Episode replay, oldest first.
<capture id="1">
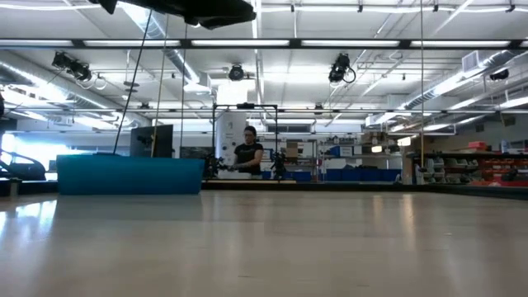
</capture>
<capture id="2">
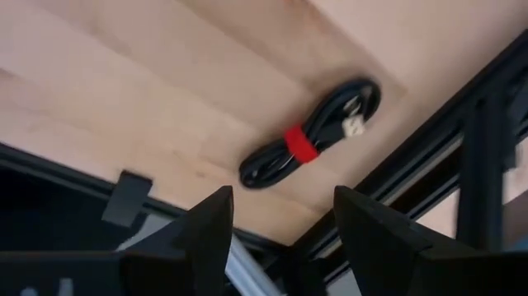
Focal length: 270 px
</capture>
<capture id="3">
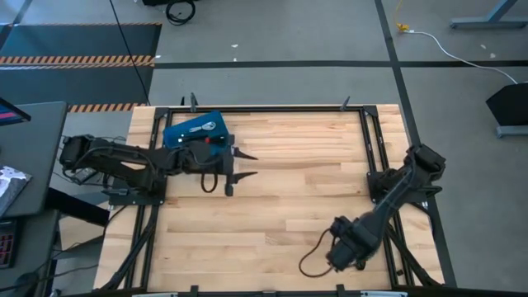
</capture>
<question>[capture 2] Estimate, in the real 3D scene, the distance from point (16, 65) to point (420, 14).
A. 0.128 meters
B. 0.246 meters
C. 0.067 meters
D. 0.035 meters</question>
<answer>B.</answer>
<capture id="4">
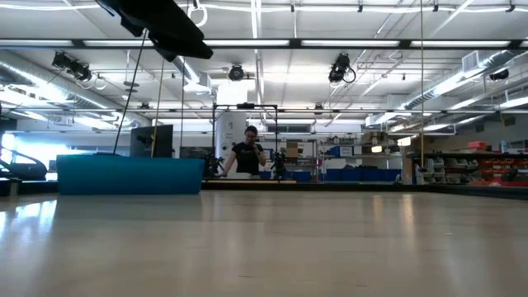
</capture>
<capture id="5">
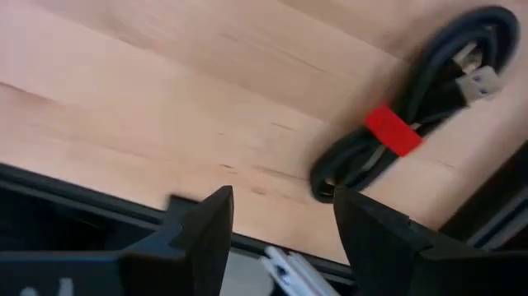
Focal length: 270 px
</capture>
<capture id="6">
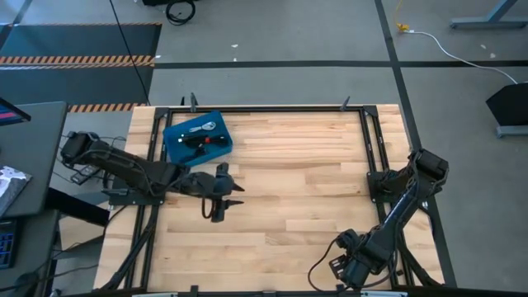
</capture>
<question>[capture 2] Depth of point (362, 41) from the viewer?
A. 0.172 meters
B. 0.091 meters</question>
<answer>A.</answer>
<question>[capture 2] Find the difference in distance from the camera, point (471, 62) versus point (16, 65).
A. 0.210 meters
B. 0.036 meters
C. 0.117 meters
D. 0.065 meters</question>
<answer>B.</answer>
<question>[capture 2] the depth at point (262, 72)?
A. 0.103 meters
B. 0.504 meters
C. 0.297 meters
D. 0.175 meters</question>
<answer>D.</answer>
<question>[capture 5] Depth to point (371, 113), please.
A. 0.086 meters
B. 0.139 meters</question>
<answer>B.</answer>
